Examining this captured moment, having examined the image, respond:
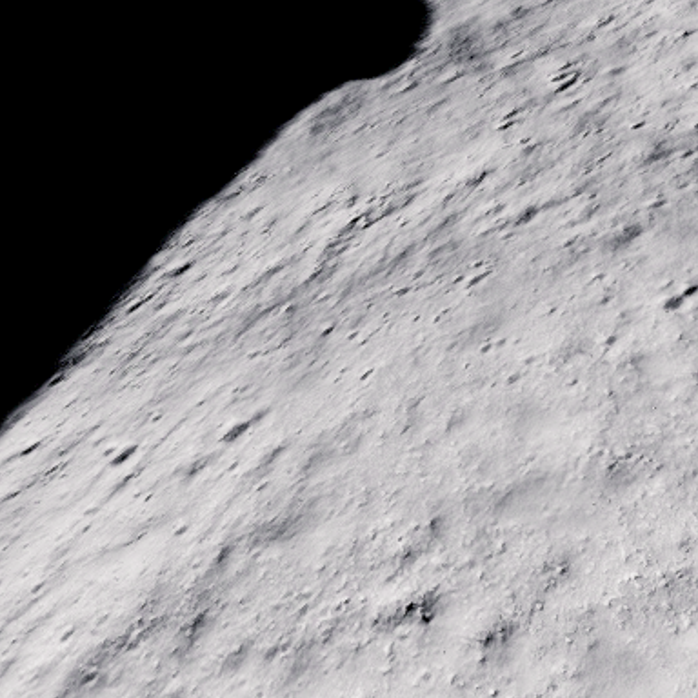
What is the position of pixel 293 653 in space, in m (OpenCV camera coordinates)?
(-0.97, 4.71, 9.71)

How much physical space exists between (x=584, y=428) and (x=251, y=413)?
7.28 meters

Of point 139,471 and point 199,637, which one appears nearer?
point 199,637

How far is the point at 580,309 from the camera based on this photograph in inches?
517

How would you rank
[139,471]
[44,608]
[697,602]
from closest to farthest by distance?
1. [697,602]
2. [44,608]
3. [139,471]

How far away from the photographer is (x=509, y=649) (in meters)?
8.78

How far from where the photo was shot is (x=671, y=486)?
9767 mm

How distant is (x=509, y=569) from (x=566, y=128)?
15188mm

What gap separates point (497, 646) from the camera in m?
8.86

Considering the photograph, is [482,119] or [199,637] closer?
[199,637]

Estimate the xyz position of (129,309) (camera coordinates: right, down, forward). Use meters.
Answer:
(-8.24, -1.49, 20.71)

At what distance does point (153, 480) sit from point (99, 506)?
1.54 m

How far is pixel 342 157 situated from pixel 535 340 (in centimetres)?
1399

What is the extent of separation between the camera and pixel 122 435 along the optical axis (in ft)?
51.6

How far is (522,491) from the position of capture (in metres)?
10.4

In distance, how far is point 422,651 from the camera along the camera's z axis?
908cm

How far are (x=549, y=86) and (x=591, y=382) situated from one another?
614 inches

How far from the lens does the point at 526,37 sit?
91.9 ft

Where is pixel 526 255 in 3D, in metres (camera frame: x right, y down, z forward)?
(4.26, -2.42, 15.14)

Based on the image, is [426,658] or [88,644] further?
[88,644]

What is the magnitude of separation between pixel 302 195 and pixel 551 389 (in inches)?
544

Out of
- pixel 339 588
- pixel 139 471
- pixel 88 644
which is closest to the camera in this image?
pixel 339 588

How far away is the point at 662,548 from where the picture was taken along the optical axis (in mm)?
9159
